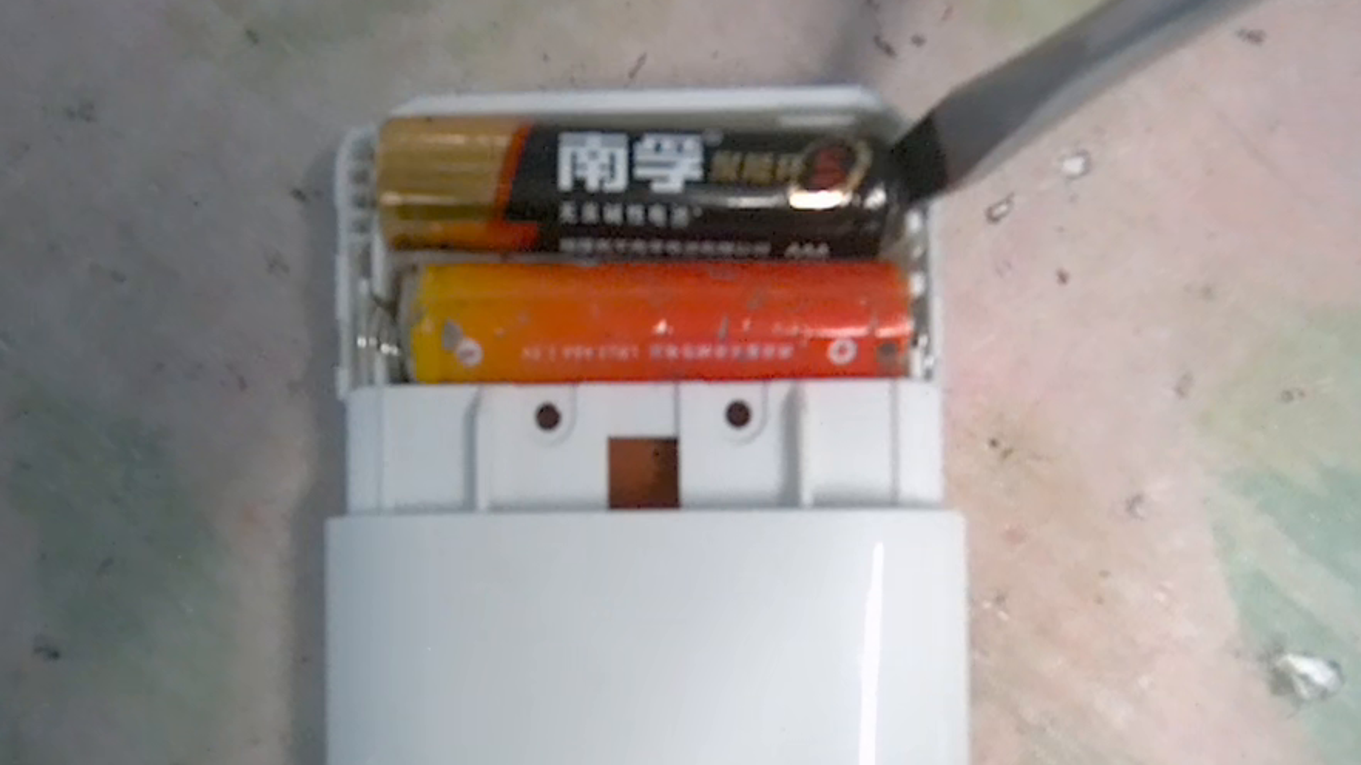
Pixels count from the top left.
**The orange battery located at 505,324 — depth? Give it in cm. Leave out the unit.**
8.6

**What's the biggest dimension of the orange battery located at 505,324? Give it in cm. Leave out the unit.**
4.3

